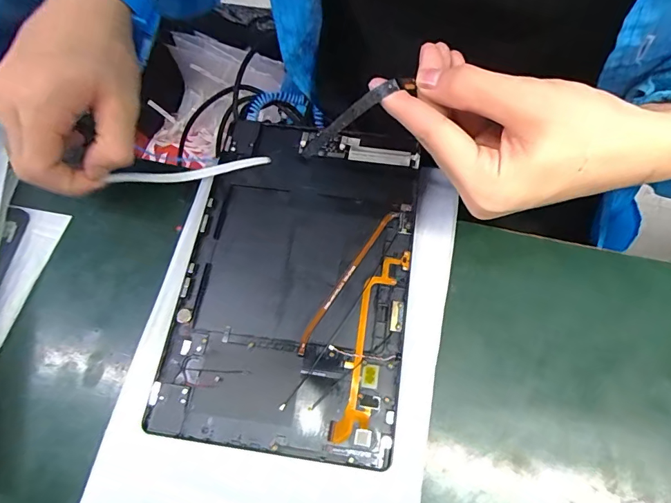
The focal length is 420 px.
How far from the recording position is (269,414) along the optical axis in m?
0.26

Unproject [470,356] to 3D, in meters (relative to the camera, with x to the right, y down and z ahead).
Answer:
(0.089, 0.069, 0.271)

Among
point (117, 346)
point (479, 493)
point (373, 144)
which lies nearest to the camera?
point (479, 493)

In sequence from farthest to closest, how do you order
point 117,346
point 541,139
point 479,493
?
1. point 117,346
2. point 479,493
3. point 541,139

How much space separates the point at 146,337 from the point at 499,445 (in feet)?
0.78

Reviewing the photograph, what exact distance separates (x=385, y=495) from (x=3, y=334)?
0.885ft

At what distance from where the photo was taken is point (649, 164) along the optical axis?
20.6 centimetres

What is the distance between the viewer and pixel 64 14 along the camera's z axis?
263 millimetres

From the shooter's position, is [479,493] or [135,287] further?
[135,287]

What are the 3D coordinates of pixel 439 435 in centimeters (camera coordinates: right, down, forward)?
(6.4, 11.4, 25.6)

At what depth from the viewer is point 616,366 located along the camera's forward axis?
26.3cm

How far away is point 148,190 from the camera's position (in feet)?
1.10

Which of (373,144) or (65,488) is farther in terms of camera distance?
(373,144)

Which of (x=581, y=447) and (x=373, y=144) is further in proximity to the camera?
(x=373, y=144)

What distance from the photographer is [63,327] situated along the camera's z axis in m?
0.29

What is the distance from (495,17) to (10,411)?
377 millimetres

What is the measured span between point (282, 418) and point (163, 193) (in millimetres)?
194

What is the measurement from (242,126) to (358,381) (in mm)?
221

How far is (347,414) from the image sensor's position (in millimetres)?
259

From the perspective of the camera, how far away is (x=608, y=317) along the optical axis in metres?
0.27

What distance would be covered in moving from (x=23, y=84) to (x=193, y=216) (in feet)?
0.40

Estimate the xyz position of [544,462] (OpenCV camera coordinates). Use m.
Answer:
(0.127, 0.128, 0.248)

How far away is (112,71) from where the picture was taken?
0.27 m
